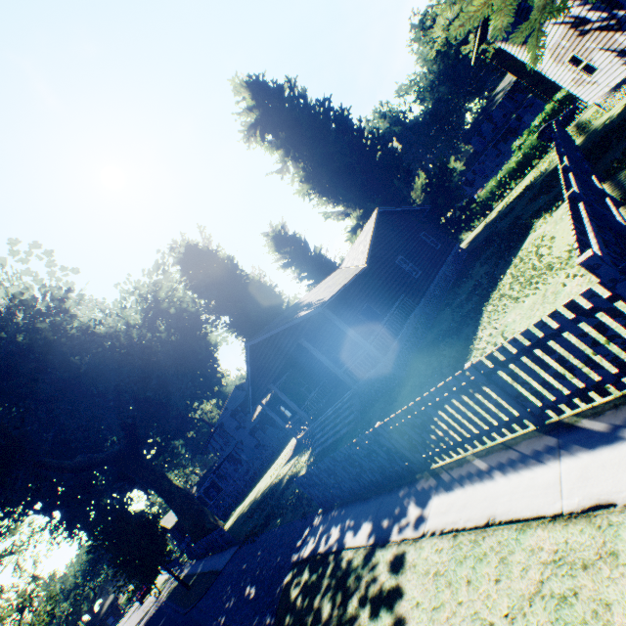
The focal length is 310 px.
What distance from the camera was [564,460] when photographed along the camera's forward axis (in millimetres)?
3637

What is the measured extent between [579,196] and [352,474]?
7365 mm

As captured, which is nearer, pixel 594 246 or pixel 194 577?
pixel 594 246

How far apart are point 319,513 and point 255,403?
11.8 metres

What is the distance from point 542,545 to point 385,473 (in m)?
4.13

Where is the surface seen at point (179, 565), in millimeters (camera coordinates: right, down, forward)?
(-17009, 32212, 39875)

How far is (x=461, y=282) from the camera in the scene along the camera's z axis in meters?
17.5

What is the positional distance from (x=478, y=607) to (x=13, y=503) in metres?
32.1

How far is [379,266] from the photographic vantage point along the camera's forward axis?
680 inches

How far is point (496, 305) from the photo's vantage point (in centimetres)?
955

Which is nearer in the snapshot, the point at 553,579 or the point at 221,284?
the point at 553,579

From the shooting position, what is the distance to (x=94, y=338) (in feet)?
79.8

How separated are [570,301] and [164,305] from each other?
24.8 metres

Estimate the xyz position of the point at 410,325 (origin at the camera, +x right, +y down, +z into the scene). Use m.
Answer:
(4.75, 0.60, 15.27)

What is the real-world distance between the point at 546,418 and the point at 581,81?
2122cm

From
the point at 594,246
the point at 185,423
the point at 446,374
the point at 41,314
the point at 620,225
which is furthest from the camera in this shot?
the point at 185,423

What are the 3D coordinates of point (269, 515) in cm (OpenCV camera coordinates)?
(-217, 1010, 1557)

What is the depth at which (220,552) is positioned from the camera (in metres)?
20.0

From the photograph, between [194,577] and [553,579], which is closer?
[553,579]

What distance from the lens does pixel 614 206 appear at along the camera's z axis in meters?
6.89

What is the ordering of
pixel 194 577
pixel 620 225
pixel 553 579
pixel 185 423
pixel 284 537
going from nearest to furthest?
pixel 553 579 → pixel 620 225 → pixel 284 537 → pixel 194 577 → pixel 185 423

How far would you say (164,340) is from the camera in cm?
2642

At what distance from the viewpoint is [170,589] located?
2892 centimetres
